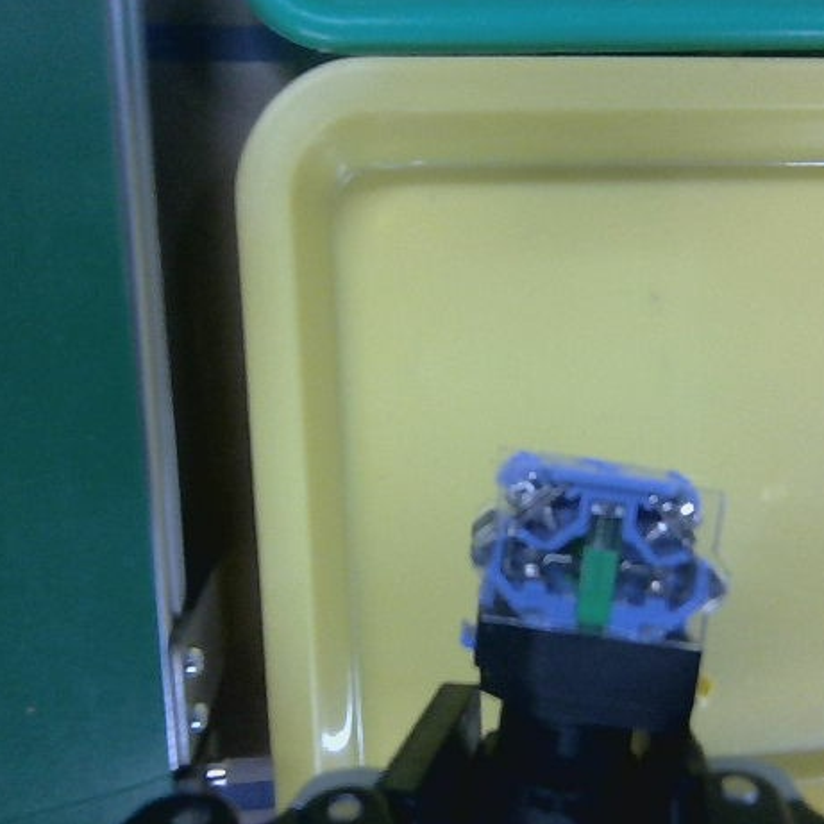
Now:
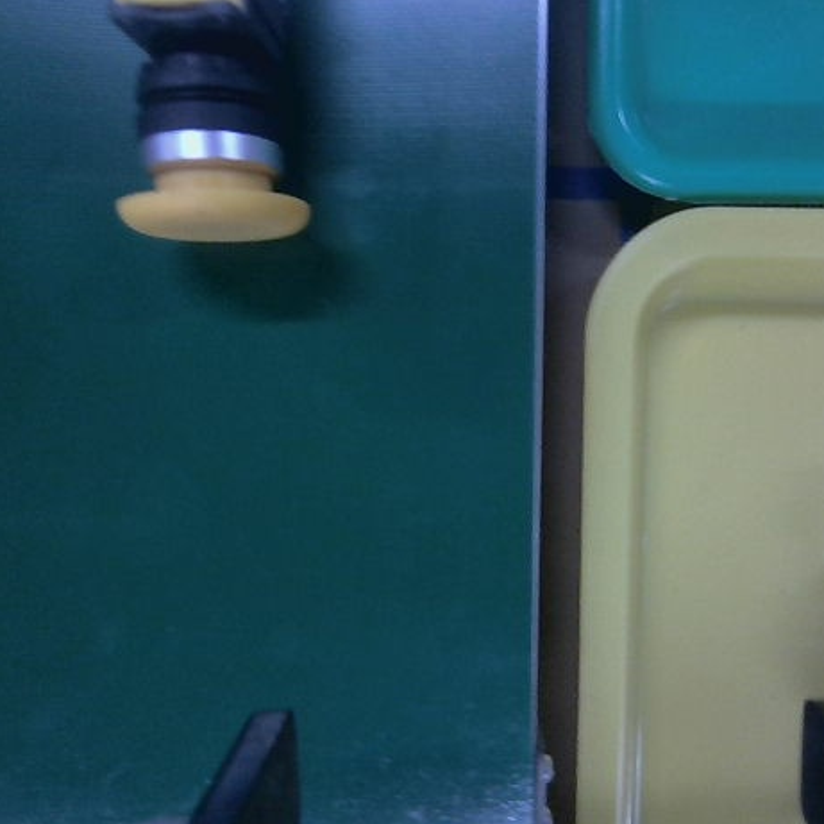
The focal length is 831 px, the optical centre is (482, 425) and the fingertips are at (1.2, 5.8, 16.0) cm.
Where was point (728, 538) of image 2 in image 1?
[425, 424]
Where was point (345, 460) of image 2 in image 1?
out of view
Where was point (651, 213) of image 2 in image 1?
[304, 66]
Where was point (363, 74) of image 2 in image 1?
out of view
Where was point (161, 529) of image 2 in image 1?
out of view
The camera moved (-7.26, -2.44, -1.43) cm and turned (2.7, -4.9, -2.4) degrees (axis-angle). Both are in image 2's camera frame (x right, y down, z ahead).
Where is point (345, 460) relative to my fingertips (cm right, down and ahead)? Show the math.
In image 1: out of view, so can't triangulate
Depth by eye: about 19.6 cm
Right of the camera = (x - centre x) * depth / focal length = (345 - 482) * 19.6 / 831 = -3.2 cm
Down from the camera = (y - centre y) * depth / focal length = (460 - 425) * 19.6 / 831 = 0.8 cm
Offset = (right, down, depth) - fingertips = (-3.2, 0.8, 19.6) - (1.2, 5.8, 16.0) = (-4.4, -5.0, 3.6) cm
Between the fingers? no
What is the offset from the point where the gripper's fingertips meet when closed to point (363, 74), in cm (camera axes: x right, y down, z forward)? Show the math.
In image 1: out of view, so can't triangulate
Depth by eye: about 18.6 cm
Right of the camera = (x - centre x) * depth / focal length = (363 - 482) * 18.6 / 831 = -2.7 cm
Down from the camera = (y - centre y) * depth / focal length = (74 - 425) * 18.6 / 831 = -7.9 cm
Offset = (right, down, depth) - fingertips = (-2.7, -7.9, 18.6) - (1.2, 5.8, 16.0) = (-3.9, -13.7, 2.6) cm
Between the fingers? no
